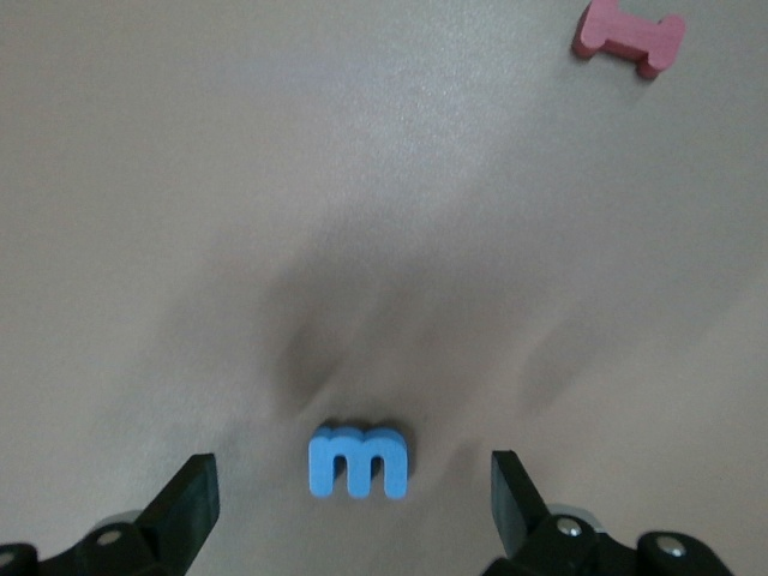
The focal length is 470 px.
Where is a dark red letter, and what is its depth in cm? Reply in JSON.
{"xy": [630, 34], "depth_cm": 15.0}
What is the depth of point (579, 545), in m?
0.098
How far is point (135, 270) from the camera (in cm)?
17.2
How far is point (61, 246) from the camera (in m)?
0.171
